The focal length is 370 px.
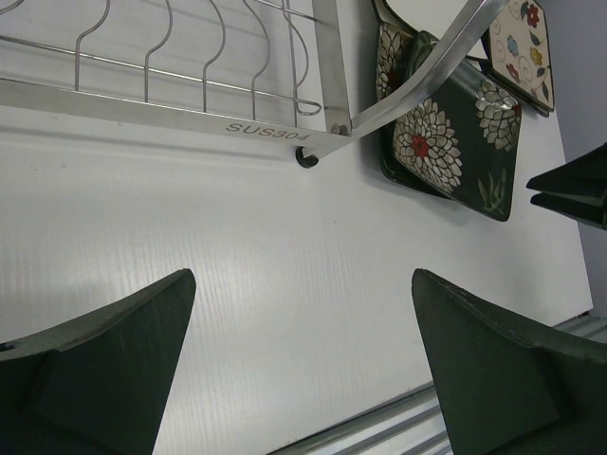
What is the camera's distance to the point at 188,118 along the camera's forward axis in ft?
0.777

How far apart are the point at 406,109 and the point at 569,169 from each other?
27.5cm

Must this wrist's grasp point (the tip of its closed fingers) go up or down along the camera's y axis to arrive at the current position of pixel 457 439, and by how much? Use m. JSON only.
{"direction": "down", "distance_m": 0.042}

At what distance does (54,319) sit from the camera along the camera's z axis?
233mm

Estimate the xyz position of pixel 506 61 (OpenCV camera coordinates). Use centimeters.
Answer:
(32.2, -27.6, 59.0)

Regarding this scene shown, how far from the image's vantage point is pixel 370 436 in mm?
359

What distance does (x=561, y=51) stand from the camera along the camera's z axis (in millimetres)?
773

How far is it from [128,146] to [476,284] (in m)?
0.442

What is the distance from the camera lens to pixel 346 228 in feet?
1.241

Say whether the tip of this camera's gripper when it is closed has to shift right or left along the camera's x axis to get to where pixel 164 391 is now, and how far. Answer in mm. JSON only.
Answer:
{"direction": "left", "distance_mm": 44}

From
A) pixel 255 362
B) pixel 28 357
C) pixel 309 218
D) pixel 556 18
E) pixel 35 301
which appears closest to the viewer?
pixel 28 357

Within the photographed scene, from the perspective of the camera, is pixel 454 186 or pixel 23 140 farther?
pixel 454 186

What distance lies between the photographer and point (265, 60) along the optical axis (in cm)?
34.8

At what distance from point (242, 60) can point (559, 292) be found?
629 mm

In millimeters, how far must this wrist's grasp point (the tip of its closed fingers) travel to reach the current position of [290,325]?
190

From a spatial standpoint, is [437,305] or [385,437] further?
[385,437]

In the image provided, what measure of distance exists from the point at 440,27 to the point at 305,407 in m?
0.477

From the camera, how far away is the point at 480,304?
0.103m

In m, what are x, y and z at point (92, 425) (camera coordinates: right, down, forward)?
(-0.046, 0.041, 0.080)

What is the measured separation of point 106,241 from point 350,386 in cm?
25.0

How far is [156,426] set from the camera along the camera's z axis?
0.114 m

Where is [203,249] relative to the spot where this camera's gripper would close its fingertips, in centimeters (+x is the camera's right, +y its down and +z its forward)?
(-7.9, -0.4, 14.3)

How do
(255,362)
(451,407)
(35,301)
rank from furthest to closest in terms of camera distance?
(255,362) > (35,301) > (451,407)

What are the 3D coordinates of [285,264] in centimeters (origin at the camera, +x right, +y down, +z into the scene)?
(-1.7, 2.8, 33.3)

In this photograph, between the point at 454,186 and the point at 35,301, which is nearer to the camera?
the point at 35,301

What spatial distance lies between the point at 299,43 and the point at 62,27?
20.8cm

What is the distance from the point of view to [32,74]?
0.236 meters
